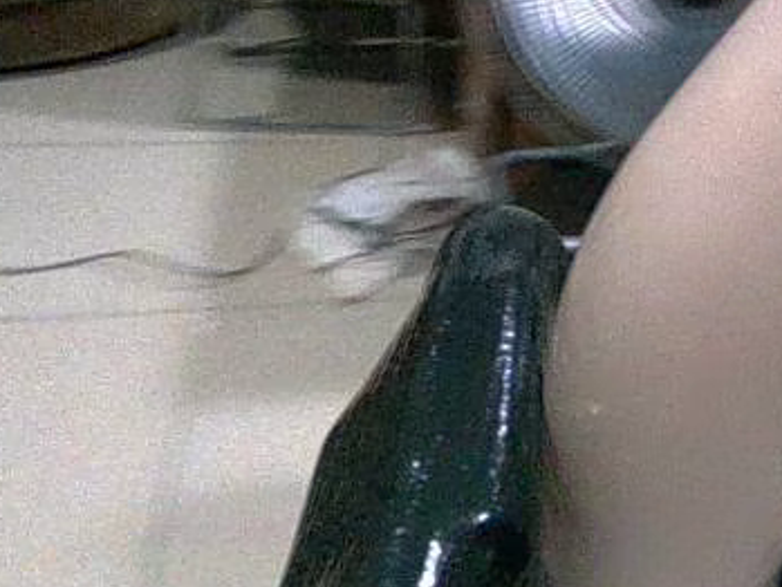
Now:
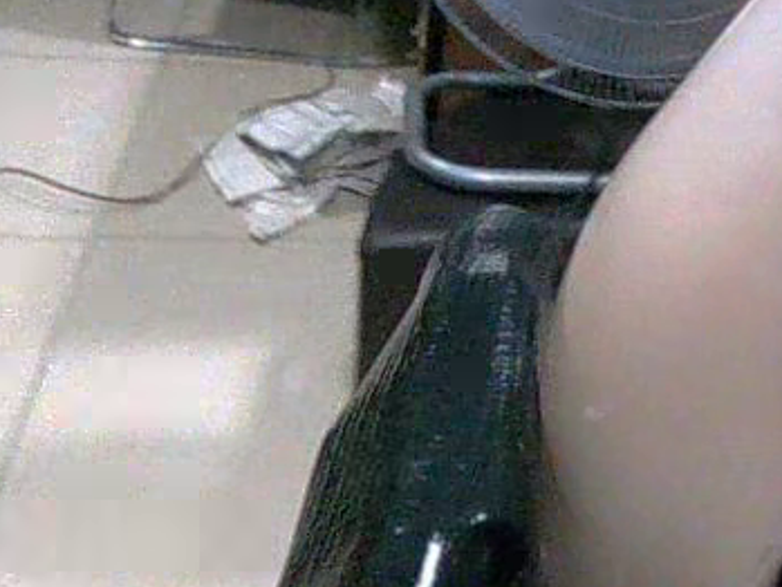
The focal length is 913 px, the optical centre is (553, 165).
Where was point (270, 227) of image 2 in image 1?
[358, 290]
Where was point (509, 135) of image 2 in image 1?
[577, 202]
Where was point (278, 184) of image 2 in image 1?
[361, 251]
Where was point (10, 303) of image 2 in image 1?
[140, 372]
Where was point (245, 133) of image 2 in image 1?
[327, 205]
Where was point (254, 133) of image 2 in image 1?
[335, 205]
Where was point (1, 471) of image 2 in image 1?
[157, 518]
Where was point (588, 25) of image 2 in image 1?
[643, 108]
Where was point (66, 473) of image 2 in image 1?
[212, 517]
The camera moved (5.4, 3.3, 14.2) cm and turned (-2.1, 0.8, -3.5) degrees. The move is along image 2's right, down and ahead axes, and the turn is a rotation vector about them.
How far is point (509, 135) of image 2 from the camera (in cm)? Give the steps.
Same point in image 1: (577, 202)
Lens distortion: small
Without the rotation = (577, 202) rotated by (2.1, -0.8, 3.5) degrees = (563, 170)
Shift in x = 563 - 509 = 54 px
Pixels from centre = 563 - 553 = 10 px
Depth = (focal length * move right - pixels from centre * move ahead) / shift = (913 * 5.4 - 10 * 14.2) / 54 = (4930.2 - 142) / 54 = 4788.2 / 54 = 88.7 cm
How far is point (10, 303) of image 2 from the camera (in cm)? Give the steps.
Same point in image 1: (140, 372)
Lens distortion: small
Without the rotation = (140, 372) rotated by (2.1, -0.8, 3.5) degrees = (117, 312)
Shift in x = 117 - 10 = 107 px
Pixels from centre = 117 - 553 = -436 px
Depth = (focal length * move right - pixels from centre * move ahead) / shift = (913 * 5.4 - (-436) * 14.2) / 107 = (4930.2 - (-6191.2)) / 107 = 11121.4 / 107 = 103.9 cm
